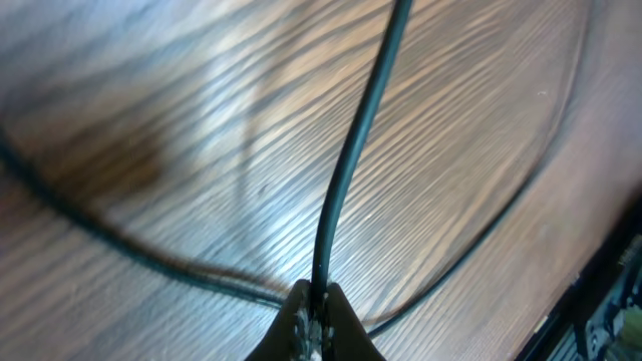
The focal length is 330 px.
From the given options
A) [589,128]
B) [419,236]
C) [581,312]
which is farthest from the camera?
[581,312]

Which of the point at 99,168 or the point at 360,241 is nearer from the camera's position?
the point at 99,168

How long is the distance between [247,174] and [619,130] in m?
0.350

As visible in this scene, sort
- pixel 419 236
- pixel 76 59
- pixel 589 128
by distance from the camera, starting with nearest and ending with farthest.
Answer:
pixel 76 59
pixel 419 236
pixel 589 128

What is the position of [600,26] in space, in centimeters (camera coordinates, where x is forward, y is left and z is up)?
(23.5, -20.3, 11.3)

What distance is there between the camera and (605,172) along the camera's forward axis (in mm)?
304

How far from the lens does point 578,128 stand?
25.6 cm

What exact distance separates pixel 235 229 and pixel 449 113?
5.02 inches

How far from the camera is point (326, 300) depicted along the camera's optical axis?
7.9 cm

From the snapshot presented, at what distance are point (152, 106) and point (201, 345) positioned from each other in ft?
0.320

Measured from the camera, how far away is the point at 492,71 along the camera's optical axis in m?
0.187

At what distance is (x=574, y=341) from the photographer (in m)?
0.312

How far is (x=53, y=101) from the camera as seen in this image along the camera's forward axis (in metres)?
0.093

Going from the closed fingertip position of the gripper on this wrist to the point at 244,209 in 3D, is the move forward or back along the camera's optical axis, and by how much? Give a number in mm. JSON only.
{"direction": "forward", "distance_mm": 35}

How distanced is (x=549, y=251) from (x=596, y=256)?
0.105 m

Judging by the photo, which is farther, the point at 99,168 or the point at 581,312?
the point at 581,312

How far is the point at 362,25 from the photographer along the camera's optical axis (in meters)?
0.137

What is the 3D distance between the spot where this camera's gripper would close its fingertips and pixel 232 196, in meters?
0.054

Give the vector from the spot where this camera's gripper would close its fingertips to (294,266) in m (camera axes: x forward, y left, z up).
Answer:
(0.054, 0.012, -0.005)

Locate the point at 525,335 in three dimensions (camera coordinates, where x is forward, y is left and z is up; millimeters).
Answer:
(300, -189, -143)

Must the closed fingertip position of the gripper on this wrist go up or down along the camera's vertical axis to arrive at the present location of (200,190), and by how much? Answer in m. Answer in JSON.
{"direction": "up", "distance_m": 0.031}

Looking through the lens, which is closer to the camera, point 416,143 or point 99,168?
point 99,168

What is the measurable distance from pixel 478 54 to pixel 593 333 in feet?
0.986

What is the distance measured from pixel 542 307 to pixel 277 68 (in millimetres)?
331

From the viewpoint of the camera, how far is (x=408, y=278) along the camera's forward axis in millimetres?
193

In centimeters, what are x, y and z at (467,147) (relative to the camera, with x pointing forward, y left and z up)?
(19.2, -8.6, 2.0)

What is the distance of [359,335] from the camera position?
0.205 ft
